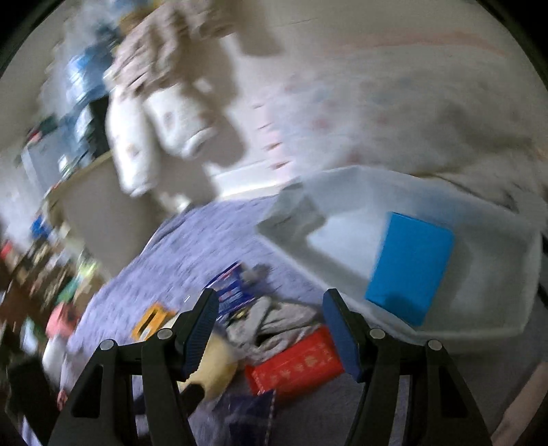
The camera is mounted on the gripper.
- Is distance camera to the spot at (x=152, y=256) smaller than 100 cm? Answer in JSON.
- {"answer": true}
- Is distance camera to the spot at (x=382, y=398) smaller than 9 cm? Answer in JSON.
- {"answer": true}
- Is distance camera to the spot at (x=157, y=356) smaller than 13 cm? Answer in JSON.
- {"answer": true}
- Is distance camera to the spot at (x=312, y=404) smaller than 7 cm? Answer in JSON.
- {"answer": false}
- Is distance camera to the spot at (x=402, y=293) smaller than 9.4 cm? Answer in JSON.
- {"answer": false}
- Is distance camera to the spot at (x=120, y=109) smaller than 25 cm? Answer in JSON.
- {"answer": false}
